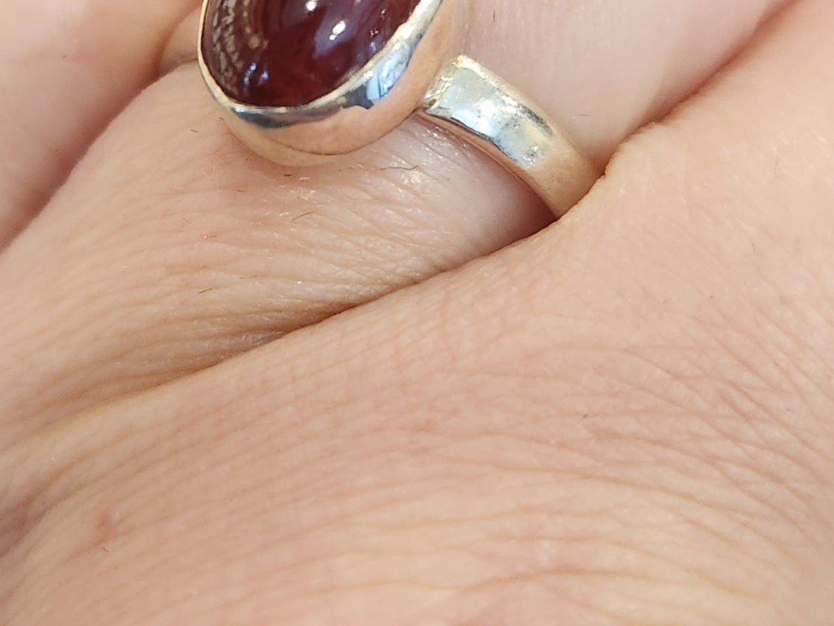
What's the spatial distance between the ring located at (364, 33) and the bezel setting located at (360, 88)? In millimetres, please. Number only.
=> 3
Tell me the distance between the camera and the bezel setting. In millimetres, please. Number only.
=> 107
